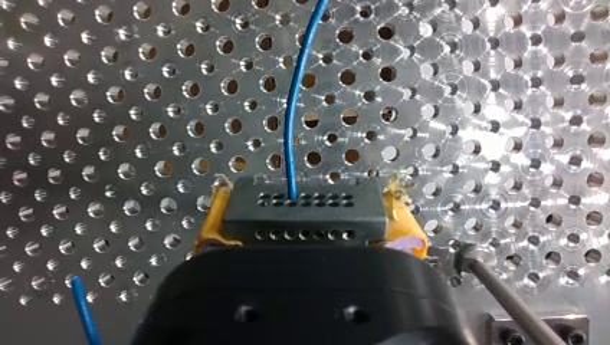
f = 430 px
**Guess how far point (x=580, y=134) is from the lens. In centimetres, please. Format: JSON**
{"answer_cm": 21}

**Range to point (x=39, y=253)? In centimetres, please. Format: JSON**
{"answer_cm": 24}

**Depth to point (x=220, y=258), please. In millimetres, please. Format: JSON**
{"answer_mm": 84}

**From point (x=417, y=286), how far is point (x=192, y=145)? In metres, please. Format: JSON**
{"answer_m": 0.17}

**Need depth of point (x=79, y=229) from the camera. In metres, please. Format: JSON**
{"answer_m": 0.24}

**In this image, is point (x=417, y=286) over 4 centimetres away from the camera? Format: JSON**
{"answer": true}

